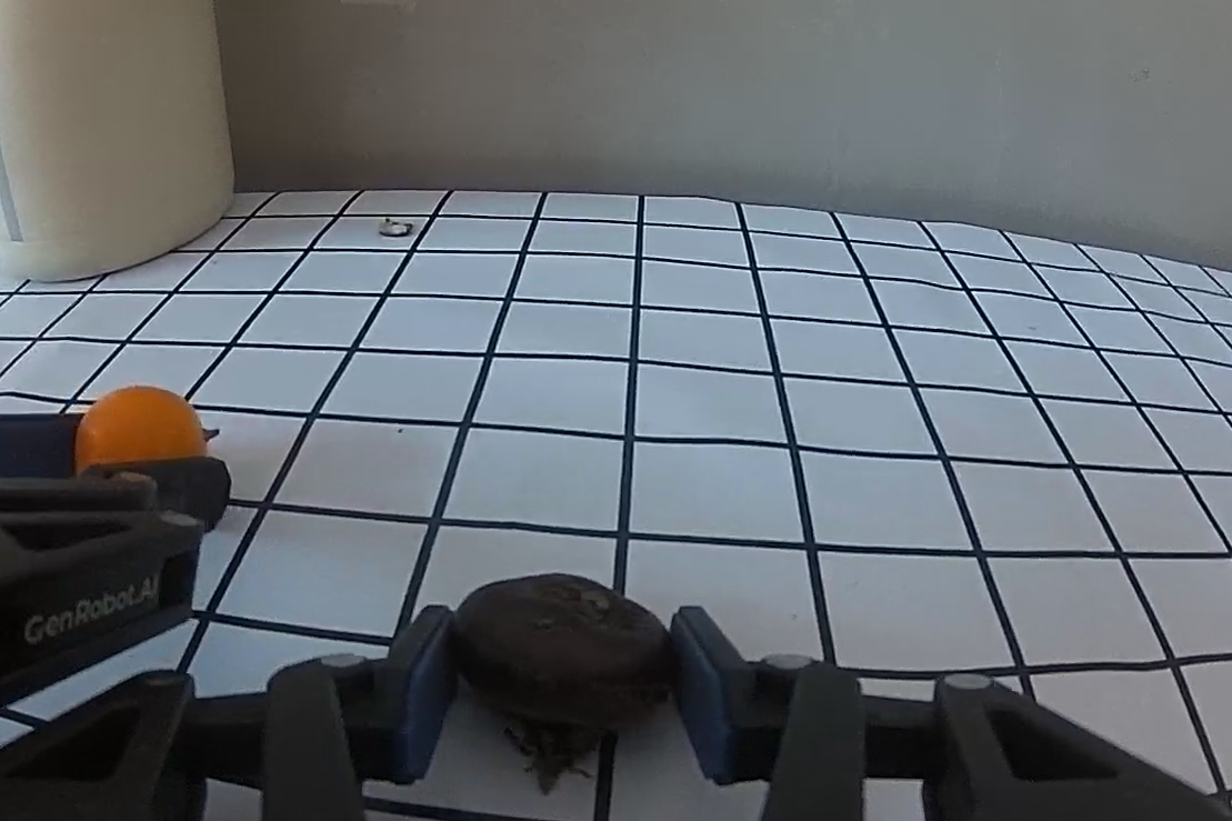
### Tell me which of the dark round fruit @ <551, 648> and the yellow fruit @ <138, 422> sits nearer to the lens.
the dark round fruit

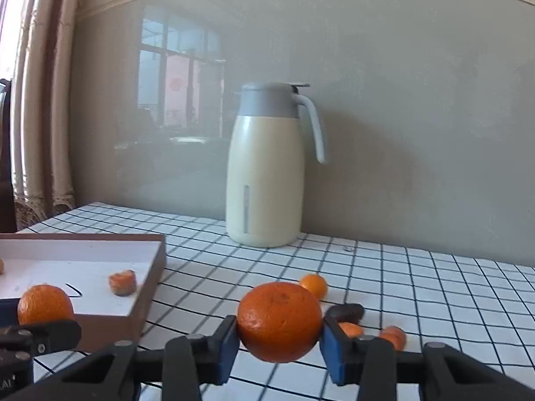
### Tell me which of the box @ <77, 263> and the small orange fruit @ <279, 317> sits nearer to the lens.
the small orange fruit

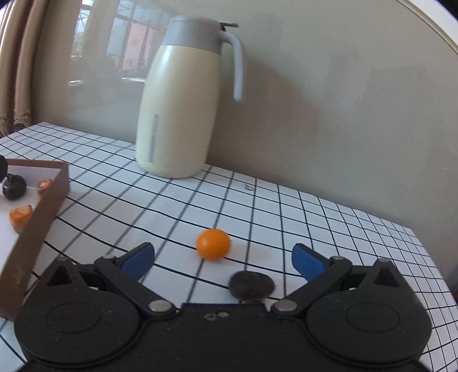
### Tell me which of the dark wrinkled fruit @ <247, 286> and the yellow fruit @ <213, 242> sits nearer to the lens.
the dark wrinkled fruit

